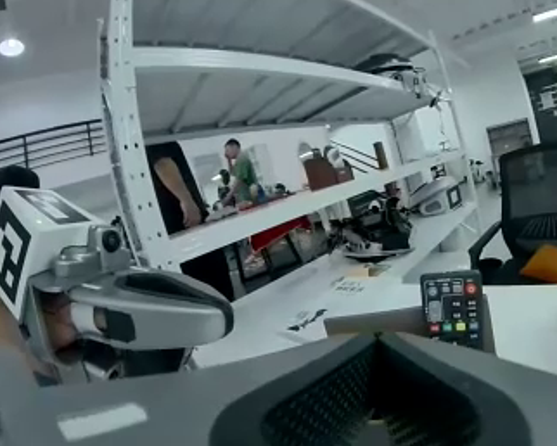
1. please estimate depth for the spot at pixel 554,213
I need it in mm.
The depth is 685mm.
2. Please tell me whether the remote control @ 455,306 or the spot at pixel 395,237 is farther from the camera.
It would be the spot at pixel 395,237.
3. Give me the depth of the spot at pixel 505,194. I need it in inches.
Depth: 35.2in.
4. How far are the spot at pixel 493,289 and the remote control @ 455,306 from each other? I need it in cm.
About 35.3cm apart.
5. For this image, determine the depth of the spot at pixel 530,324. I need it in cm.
About 25.7cm from the camera.
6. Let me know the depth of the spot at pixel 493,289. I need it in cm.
Roughly 38.1cm.
